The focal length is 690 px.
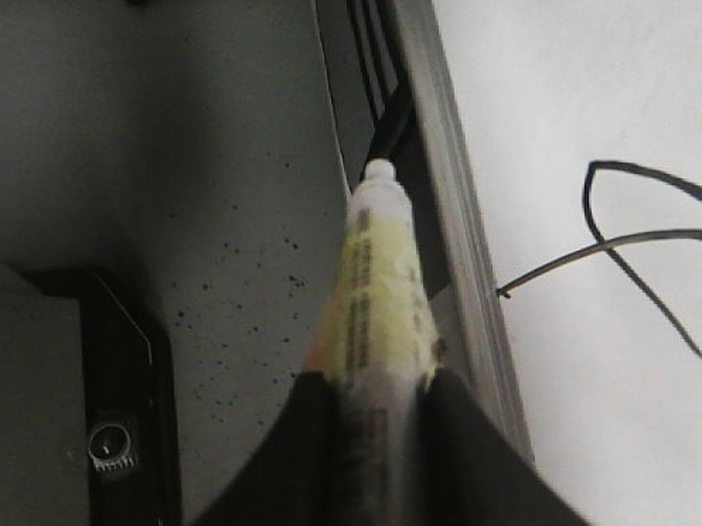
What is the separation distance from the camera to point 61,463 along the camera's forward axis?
0.767 meters

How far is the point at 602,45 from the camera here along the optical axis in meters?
0.262

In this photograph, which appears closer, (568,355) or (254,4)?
(568,355)

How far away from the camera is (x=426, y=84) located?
0.314m

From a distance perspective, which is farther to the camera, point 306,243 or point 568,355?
point 306,243

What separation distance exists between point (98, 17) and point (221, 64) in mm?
219

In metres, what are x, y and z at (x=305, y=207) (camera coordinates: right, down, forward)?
(-0.077, -0.094, 1.162)

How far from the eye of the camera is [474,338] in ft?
0.939

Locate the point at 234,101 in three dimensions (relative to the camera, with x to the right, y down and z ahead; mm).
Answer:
(-201, -279, 1197)

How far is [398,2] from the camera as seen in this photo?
32.7cm

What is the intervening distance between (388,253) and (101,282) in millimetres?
878

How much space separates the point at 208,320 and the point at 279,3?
0.589 meters

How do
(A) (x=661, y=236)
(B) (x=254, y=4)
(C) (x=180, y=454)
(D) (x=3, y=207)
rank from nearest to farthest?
1. (A) (x=661, y=236)
2. (C) (x=180, y=454)
3. (D) (x=3, y=207)
4. (B) (x=254, y=4)

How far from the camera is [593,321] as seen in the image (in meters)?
0.258

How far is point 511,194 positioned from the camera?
0.284 m

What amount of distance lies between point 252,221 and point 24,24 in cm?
50.7

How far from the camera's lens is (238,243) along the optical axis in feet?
3.711

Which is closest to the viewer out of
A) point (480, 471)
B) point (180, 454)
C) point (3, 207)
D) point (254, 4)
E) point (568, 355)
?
point (480, 471)

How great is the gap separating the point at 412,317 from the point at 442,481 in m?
0.038

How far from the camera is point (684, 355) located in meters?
0.236

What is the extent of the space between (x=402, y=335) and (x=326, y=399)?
0.020 meters

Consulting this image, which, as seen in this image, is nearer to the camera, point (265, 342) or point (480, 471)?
point (480, 471)

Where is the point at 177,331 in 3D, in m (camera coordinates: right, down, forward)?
(-0.264, 0.104, 1.080)
